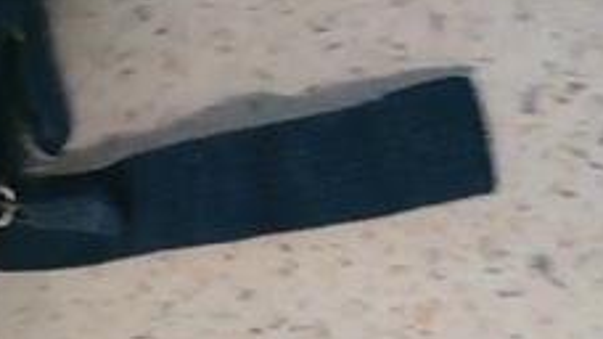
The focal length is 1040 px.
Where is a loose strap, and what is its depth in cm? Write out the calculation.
Position in the image: (273, 165)
Edges: (224, 134), (249, 237)
Size in pixels = √((249 − 224)² + (237 − 134)²) = 106 px
Real size ≈ 2.4 cm
Depth = focal length × real size / size in pixels = 1040 × 2.4 / 106 = 23.5 cm
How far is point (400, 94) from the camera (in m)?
0.220
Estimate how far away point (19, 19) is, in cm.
24.5
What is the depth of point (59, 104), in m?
0.270
